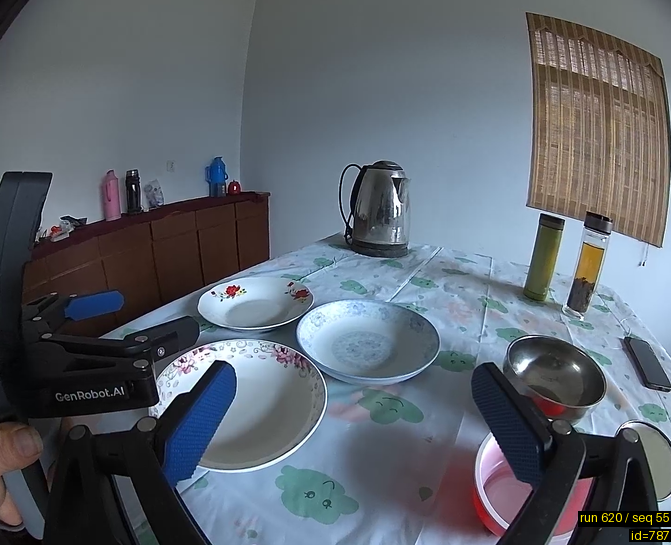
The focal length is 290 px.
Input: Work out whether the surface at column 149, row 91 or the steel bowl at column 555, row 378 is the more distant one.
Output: surface at column 149, row 91
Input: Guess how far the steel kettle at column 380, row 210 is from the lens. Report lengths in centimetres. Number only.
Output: 72.2
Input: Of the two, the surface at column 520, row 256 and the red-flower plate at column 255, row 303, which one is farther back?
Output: surface at column 520, row 256
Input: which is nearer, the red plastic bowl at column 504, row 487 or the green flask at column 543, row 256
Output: red plastic bowl
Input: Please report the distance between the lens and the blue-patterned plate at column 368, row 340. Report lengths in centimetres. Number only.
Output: 37.1
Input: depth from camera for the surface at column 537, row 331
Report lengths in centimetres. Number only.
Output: 38.9
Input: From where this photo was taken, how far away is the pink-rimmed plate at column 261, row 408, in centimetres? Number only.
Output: 25.2
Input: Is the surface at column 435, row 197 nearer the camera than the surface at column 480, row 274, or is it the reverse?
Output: surface at column 480, row 274
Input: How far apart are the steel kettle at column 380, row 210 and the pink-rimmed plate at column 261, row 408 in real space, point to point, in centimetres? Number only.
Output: 58.6
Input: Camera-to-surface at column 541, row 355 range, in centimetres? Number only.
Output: 26.5
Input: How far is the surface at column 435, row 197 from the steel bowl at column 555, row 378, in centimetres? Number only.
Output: 176.8
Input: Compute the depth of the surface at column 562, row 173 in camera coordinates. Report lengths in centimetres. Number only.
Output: 135.2
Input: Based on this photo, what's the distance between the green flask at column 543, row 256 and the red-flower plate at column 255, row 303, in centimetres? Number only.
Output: 57.5
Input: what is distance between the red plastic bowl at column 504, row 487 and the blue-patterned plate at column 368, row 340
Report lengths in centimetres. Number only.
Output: 25.1
